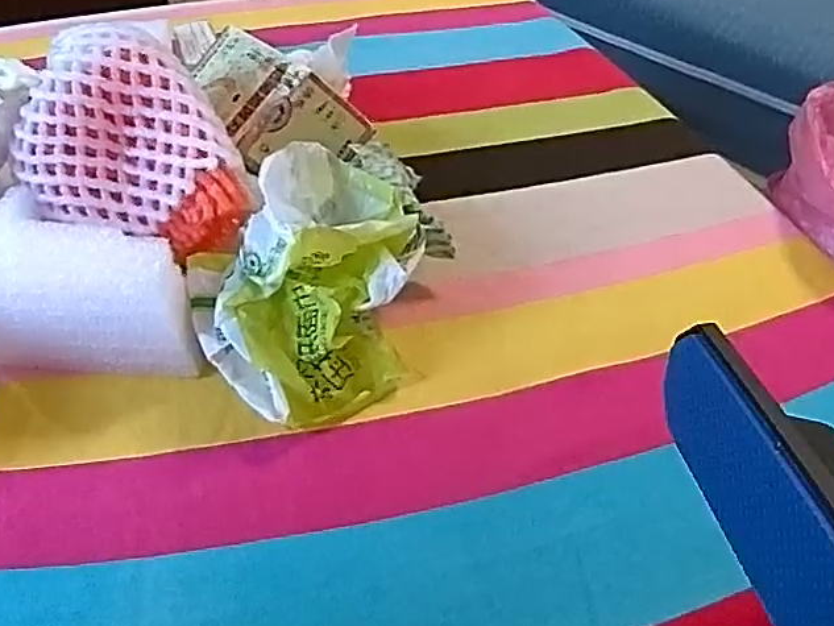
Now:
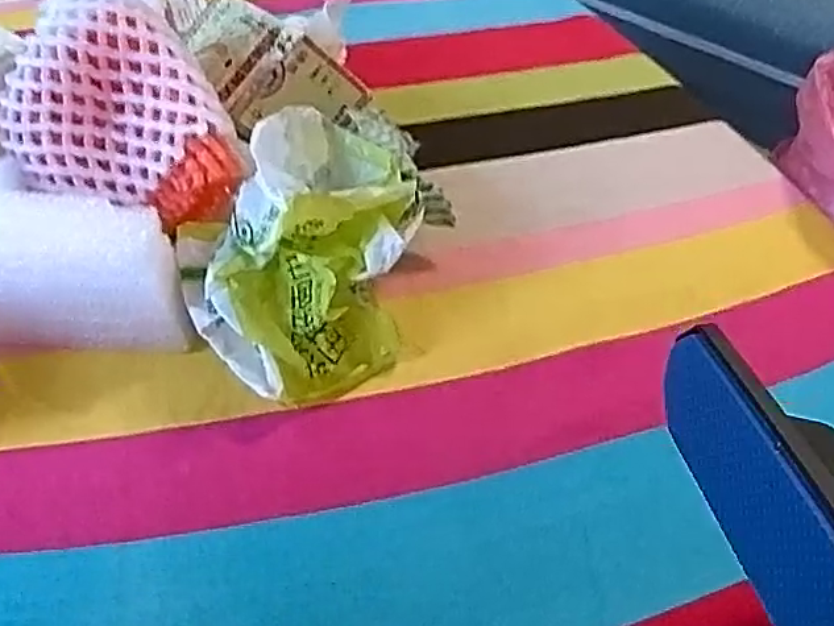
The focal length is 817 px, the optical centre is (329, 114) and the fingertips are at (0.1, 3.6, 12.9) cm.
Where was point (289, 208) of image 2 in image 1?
[295, 241]
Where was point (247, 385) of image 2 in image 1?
[254, 410]
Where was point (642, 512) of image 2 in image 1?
[633, 531]
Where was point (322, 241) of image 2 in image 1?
[327, 273]
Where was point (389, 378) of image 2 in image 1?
[391, 403]
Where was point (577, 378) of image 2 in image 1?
[569, 405]
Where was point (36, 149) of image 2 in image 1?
[50, 180]
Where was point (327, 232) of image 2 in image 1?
[332, 264]
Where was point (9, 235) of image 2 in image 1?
[26, 264]
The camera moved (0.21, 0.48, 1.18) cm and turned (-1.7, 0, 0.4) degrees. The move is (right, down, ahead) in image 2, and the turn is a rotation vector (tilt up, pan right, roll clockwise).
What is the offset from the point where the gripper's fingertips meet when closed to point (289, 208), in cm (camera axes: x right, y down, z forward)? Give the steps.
In image 1: (295, 241)
Lens distortion: small
With the camera's turn undone = (295, 241) rotated by (1.7, 0, -0.4) degrees = (296, 217)
Shift in y = 217 - 208 = 9 px, too small to triangulate
Estimated depth ≈ 25.5 cm
Right of the camera = (x - centre x) × depth / focal length = (289 - 329) × 25.5 / 817 = -1.2 cm
Down from the camera = (y - centre y) × depth / focal length = (208 - 114) × 25.5 / 817 = 2.9 cm
From the fingertips = (right, down, depth) - fingertips = (-1.2, 2.9, 25.5) - (0.1, 3.6, 12.9) = (-1.3, -0.7, 12.6) cm
Between the fingers? no
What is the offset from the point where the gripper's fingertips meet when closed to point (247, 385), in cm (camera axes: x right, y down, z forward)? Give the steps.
In image 1: (254, 410)
Lens distortion: small
With the camera's turn undone = (254, 410) rotated by (1.7, 0, -0.4) degrees = (257, 383)
Shift in x = 257 - 247 = 10 px
Pixels from centre = 257 - 329 = -72 px
Depth = (focal length × move right - pixels from centre × move ahead) / shift = (817 × 0.21 - (-72) × 1.18) / 10 = (171.57 - (-84.96)) / 10 = 256.53 / 10 = 25.7 cm
Right of the camera ≈ -2.7 cm
Down from the camera ≈ 8.9 cm
From the fingertips = (right, down, depth) - fingertips = (-2.7, 8.9, 25.7) - (0.1, 3.6, 12.9) = (-2.8, 5.3, 12.8) cm
Between the fingers? no
